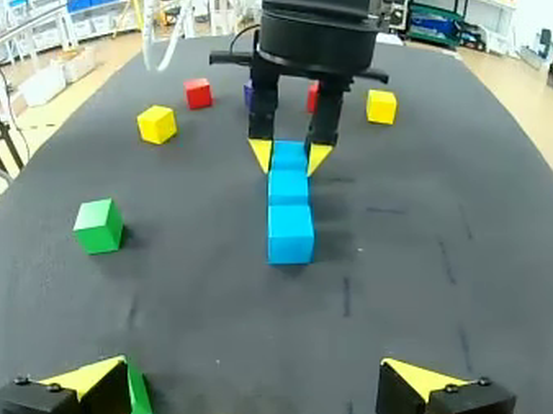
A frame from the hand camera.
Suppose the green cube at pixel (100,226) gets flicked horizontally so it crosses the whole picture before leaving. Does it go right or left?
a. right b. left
a. right

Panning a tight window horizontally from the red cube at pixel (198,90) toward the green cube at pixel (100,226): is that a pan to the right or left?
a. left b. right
a. left

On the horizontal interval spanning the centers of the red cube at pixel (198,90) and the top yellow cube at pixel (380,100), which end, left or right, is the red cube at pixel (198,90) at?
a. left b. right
a. left

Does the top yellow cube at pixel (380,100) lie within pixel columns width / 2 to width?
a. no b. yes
b. yes

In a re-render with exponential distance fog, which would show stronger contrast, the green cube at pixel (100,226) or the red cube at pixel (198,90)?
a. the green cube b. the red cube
a. the green cube

